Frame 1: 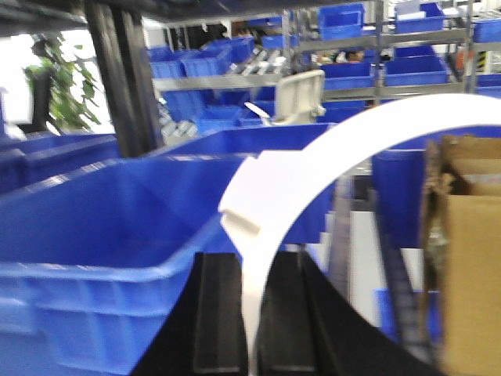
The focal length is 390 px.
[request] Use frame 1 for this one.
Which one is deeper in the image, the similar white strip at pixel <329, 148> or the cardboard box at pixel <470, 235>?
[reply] The cardboard box
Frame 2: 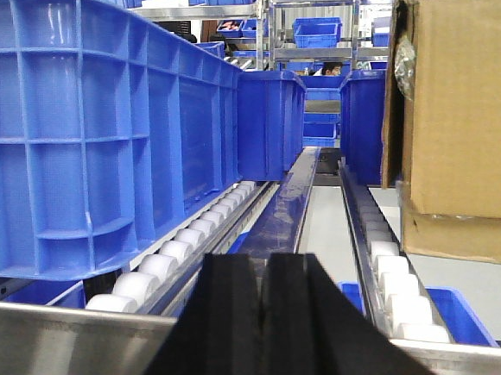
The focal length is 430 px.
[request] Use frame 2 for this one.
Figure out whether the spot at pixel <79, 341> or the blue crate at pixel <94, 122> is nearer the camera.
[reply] The spot at pixel <79, 341>
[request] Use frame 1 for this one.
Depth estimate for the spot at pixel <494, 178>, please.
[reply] 13.7 inches
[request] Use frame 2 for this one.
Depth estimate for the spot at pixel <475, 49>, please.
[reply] 11.4 inches
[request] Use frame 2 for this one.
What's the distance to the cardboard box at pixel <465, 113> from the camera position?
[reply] 11.7 inches
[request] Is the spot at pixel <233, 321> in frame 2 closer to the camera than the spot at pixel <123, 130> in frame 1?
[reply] Yes
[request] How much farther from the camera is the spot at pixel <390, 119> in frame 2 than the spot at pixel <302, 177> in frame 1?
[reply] 9.9 inches
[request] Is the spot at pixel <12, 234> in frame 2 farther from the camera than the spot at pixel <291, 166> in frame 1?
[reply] Yes
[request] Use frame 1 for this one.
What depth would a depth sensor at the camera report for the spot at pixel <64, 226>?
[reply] 22.9 inches
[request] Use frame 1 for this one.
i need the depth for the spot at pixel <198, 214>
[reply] 28.0 inches
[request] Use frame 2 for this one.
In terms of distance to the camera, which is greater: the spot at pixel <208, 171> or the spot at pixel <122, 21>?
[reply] The spot at pixel <208, 171>
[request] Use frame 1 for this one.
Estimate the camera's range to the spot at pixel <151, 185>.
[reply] 28.3 inches
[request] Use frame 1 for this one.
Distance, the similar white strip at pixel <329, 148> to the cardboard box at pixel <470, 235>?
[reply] 9.9 inches
